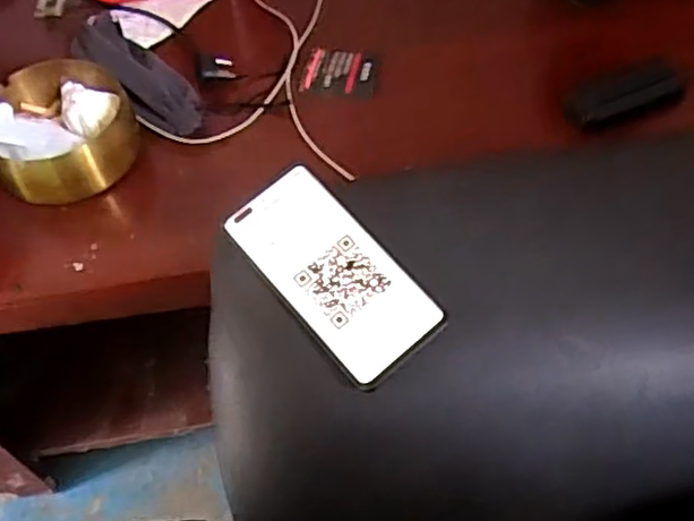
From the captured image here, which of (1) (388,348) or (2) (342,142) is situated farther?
(2) (342,142)

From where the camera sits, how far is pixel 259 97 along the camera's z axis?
73.5 centimetres

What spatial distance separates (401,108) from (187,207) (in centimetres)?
22.9

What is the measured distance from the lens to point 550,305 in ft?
1.652

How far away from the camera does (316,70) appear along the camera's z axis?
2.460ft

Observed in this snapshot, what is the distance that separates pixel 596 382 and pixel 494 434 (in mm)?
76

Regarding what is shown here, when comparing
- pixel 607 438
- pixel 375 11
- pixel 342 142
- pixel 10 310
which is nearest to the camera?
pixel 607 438

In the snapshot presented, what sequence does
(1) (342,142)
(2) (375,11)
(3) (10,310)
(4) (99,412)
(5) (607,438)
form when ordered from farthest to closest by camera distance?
1. (4) (99,412)
2. (2) (375,11)
3. (1) (342,142)
4. (3) (10,310)
5. (5) (607,438)

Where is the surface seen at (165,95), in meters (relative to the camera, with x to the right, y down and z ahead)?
(-0.172, -0.157, 0.697)

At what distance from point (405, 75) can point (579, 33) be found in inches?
9.19

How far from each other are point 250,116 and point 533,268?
1.128 feet

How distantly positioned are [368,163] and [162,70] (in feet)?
0.767

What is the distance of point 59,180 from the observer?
0.665 meters

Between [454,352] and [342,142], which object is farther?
[342,142]

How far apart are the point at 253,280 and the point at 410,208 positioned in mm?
127

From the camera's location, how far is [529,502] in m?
0.474

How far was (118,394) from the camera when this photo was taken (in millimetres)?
946

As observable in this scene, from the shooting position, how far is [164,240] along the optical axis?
0.650 m

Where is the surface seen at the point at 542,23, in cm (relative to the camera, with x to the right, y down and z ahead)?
(22.1, -26.7, 82.6)

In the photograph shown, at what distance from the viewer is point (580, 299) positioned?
50.2 centimetres

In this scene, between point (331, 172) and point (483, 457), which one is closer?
point (483, 457)

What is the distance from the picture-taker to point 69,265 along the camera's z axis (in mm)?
635

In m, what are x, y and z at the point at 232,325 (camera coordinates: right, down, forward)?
(-0.083, 0.047, 0.531)
